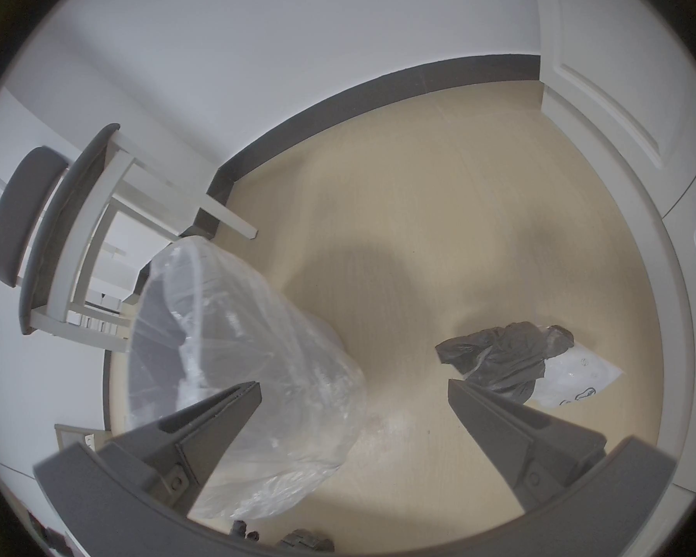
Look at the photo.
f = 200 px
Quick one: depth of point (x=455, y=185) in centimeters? Approx. 32.2 cm
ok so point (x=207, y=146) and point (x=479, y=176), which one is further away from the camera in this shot Point (x=207, y=146)
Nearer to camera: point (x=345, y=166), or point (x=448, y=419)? Point (x=448, y=419)
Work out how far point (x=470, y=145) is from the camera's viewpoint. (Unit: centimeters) Approx. 33.7 cm
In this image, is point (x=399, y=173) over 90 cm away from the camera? No
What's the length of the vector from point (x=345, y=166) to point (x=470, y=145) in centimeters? Approx. 29.4 cm
